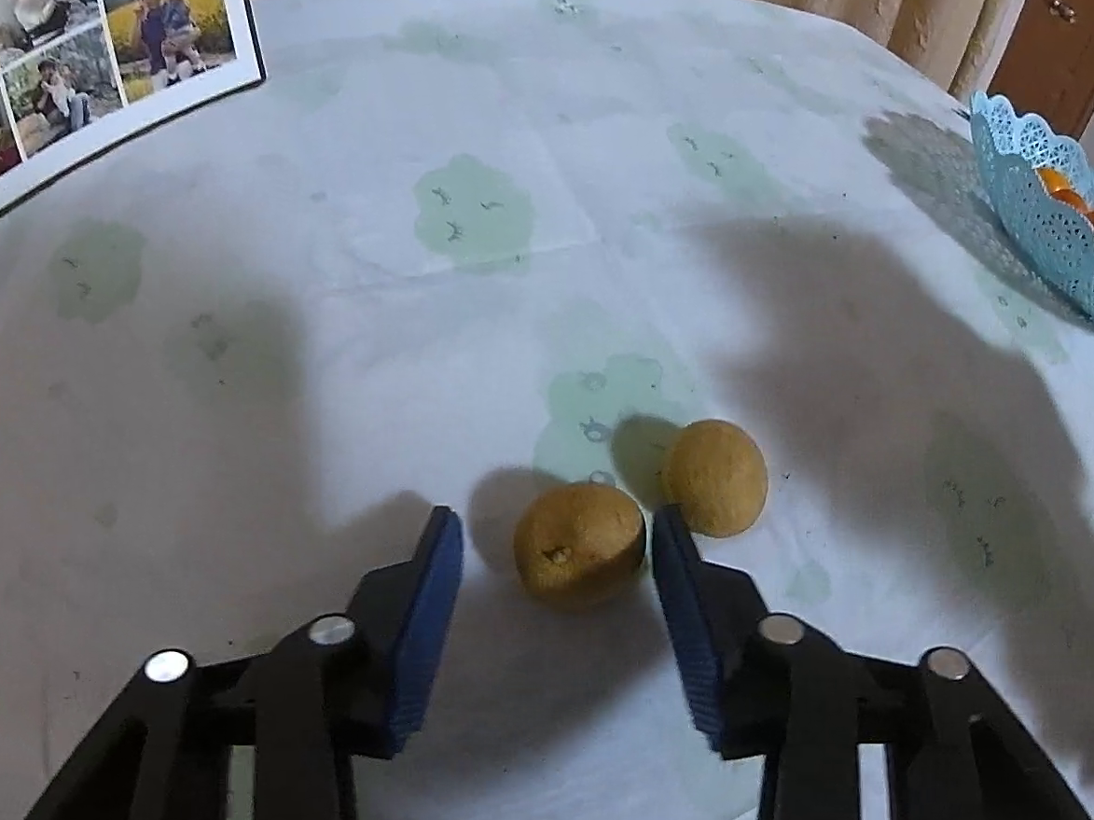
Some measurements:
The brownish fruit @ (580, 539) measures 2.7 centimetres across.
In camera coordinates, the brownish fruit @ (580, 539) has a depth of 10.8 centimetres.
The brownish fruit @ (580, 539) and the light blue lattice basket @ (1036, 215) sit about 27.9 centimetres from each other.
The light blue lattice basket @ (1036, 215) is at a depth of 20.5 centimetres.
